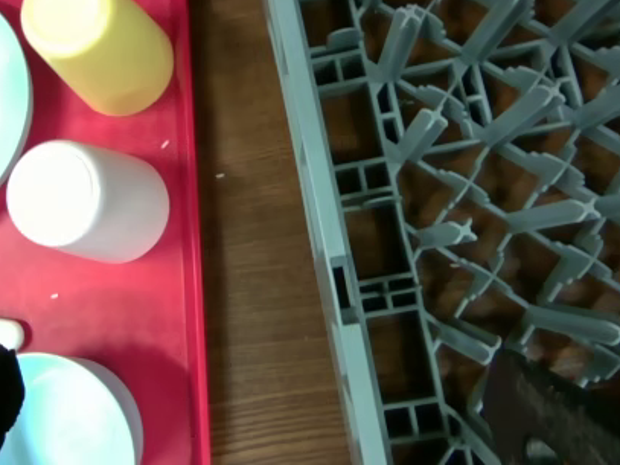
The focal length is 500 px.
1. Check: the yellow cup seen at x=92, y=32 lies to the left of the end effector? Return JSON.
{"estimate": true}
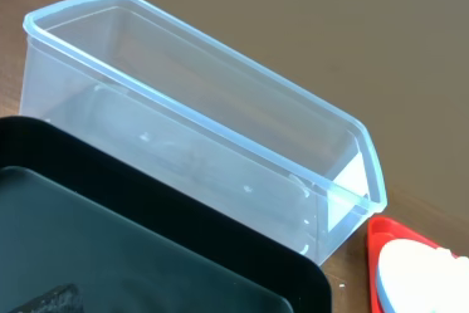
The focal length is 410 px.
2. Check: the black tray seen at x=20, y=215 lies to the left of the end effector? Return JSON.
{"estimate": true}
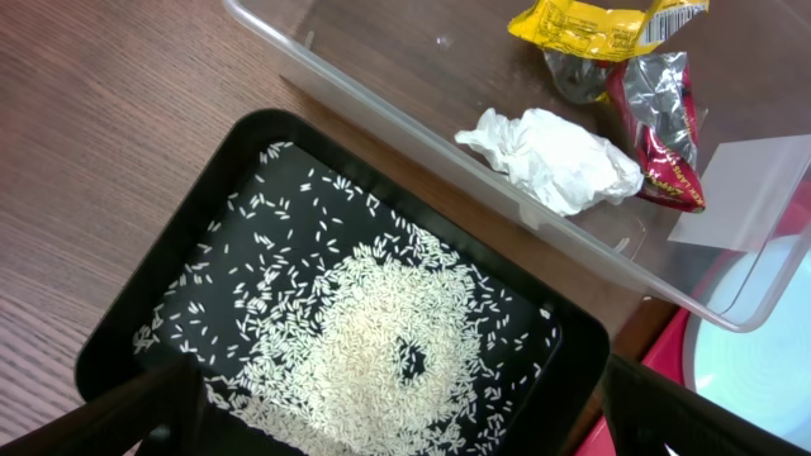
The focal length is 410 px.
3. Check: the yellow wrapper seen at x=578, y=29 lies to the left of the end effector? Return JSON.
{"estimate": false}
